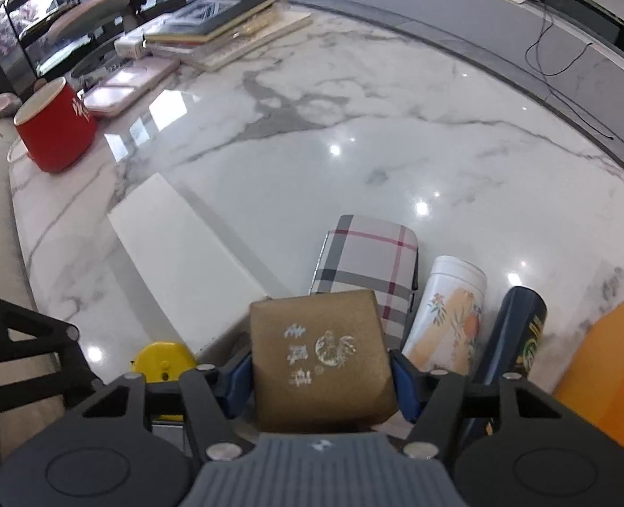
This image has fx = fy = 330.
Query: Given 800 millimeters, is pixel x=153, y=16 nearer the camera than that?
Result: no
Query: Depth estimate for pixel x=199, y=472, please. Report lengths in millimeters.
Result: 49 millimeters
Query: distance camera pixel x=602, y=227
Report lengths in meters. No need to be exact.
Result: 0.24 meters
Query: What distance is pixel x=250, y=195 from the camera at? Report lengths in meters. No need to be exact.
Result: 0.27 meters
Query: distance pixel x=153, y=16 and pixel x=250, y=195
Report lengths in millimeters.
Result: 2419 millimeters
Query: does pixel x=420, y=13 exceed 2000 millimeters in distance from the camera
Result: no
